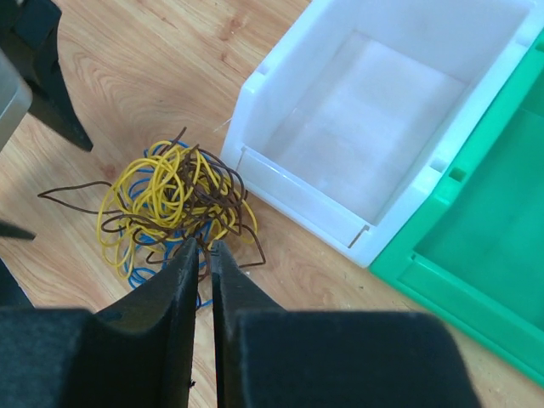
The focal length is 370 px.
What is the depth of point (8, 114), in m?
0.129
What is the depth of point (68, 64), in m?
0.350
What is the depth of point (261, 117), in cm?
24.6
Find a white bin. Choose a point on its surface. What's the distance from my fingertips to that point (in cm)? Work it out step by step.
Where the fingertips would meet: pixel (206, 250), depth ≈ 14.9 cm
White bin: pixel (371, 89), depth ≈ 28.9 cm
Ahead = object depth - fingertip depth = 28.9 - 14.9 = 14.0 cm
Right of the fingertips ≈ 12.5 cm
Down from the fingertips ≈ -10.9 cm
Straight-line distance = sqrt(ahead^2 + right^2 + down^2) = sqrt(14.0^2 + 12.5^2 + (-10.9)^2) = 21.7 cm
